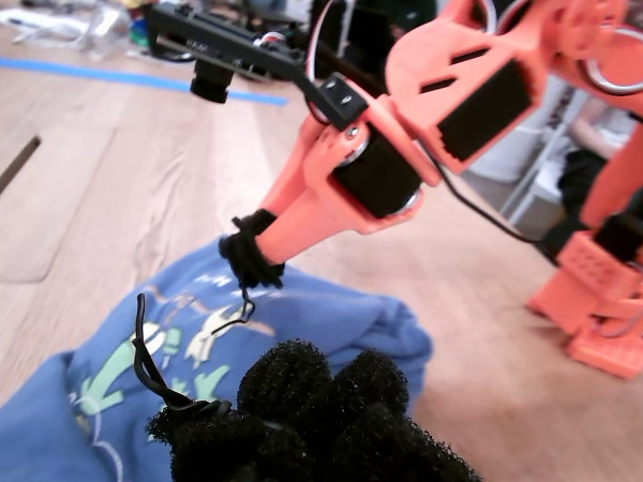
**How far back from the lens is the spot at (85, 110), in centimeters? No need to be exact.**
53 cm

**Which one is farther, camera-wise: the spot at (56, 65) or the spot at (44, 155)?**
the spot at (56, 65)

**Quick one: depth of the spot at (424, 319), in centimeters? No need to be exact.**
35 cm

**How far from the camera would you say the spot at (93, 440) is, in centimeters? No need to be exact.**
19 cm

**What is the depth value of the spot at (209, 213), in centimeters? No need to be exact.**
40 cm

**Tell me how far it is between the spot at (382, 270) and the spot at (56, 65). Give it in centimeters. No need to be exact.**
69 cm

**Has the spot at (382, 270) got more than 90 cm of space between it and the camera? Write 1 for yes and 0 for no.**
0

